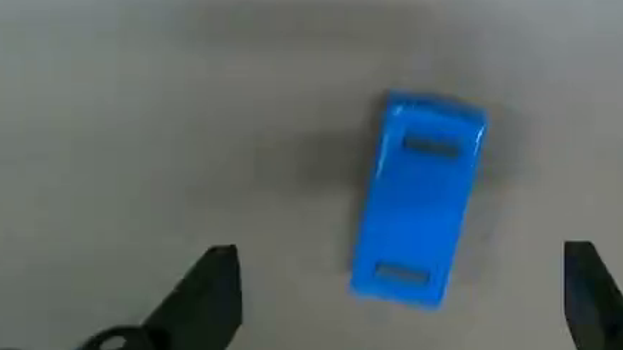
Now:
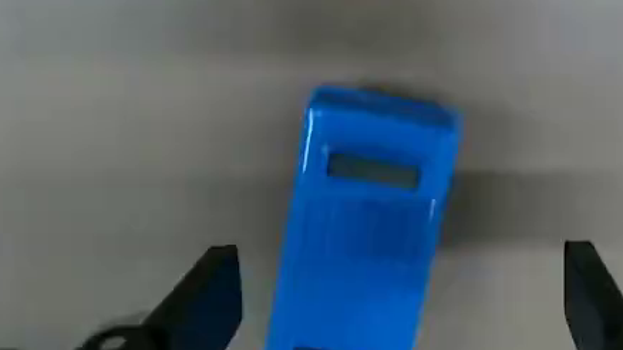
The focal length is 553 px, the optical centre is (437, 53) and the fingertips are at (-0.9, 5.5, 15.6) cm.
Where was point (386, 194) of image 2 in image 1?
[438, 164]
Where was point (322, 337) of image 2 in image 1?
[396, 253]
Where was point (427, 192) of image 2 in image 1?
[465, 164]
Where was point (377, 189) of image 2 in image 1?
[432, 161]
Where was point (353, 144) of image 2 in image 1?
[420, 131]
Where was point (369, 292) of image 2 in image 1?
[424, 226]
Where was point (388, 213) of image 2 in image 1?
[438, 176]
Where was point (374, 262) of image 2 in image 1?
[429, 207]
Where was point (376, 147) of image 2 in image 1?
[434, 133]
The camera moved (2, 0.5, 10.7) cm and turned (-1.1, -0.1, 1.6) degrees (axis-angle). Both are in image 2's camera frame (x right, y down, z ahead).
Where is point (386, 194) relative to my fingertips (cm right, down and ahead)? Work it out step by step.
Same point in image 1: (438, 164)
Lens distortion: small
Corrected for the turn = (438, 164) rotated by (1.1, 0.1, -1.6) degrees = (442, 153)
Parallax in x = 442 − 386 = 56 px
Pixels from centre = 442 − 437 = 5 px
Depth = (focal length × move right − pixels from centre × move ahead) / parallax = (553 × 2 − 5 × 10.7) / 56 = (1106 − 53.5) / 56 = 1052.5 / 56 = 18.8 cm
Right of the camera = (x − centre x) × depth / focal length = (386 − 437) × 18.8 / 553 = -1.7 cm
Down from the camera = (y − centre y) × depth / focal length = (194 − 53) × 18.8 / 553 = 4.8 cm
Offset = (right, down, depth) − fingertips = (-1.7, 4.8, 18.8) − (-0.9, 5.5, 15.6) = (-0.8, -0.7, 3.2) cm
Between the fingers? no
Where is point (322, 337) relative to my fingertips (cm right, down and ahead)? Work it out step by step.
Same point in image 1: (396, 253)
Lens distortion: small
Corrected for the turn = (396, 253) rotated by (1.1, 0.1, -1.6) degrees = (403, 242)
Parallax in y = 242 − 337 = -95 px
Pixels from centre = 242 − 53 = 189 px
Depth = (focal length × move down − pixels from centre × move ahead) / parallax = (553 × 0.5 − 189 × 10.7) / (-95) = (276.5 − 2022.3) / (-95) = -1745.8 / (-95) = 18.4 cm
Right of the camera = (x − centre x) × depth / focal length = (322 − 437) × 18.4 / 553 = -3.8 cm
Down from the camera = (y − centre y) × depth / focal length = (337 − 53) × 18.4 / 553 = 9.4 cm
Offset = (right, down, depth) − fingertips = (-3.8, 9.4, 18.4) − (-0.9, 5.5, 15.6) = (-2.9, 3.9, 2.8) cm
Between the fingers? no
